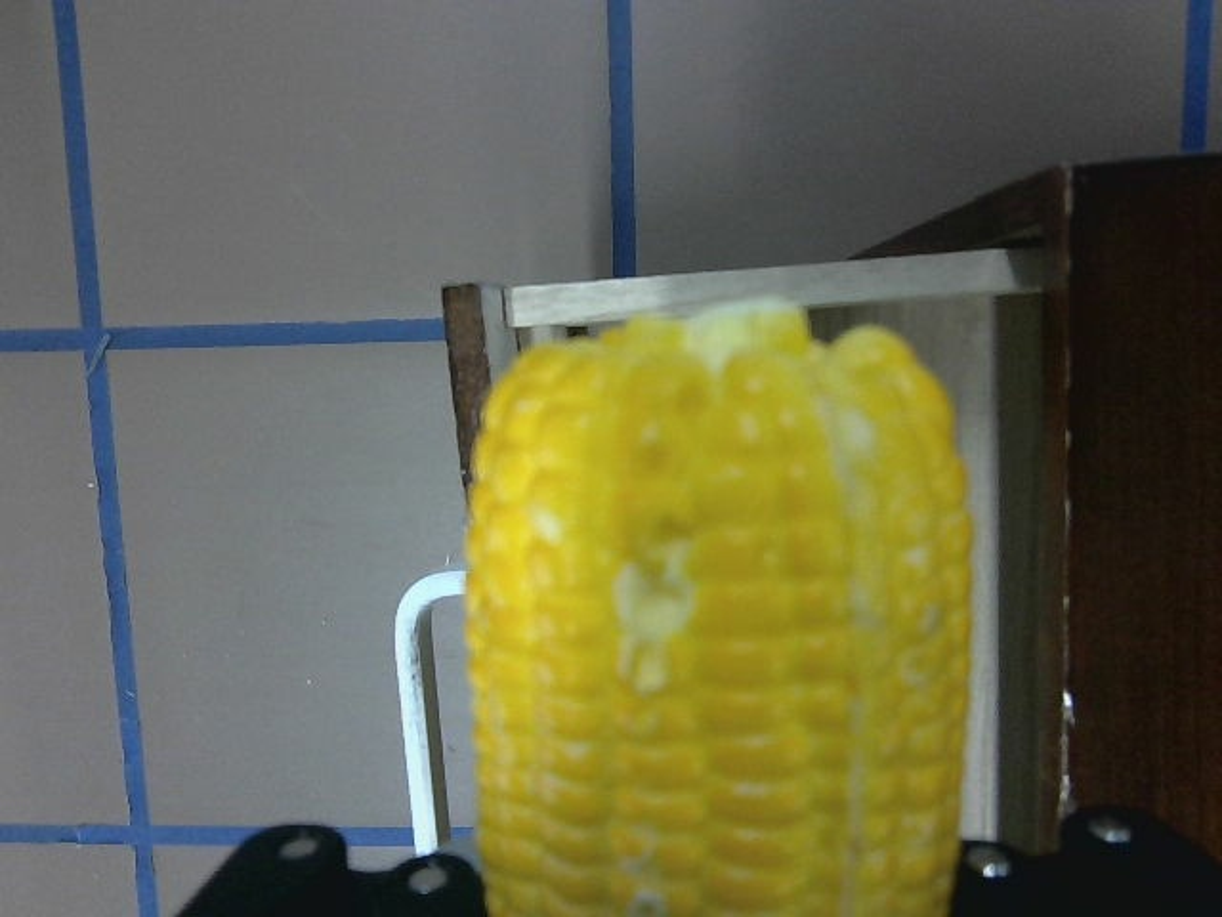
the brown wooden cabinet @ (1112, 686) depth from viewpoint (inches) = 7.3
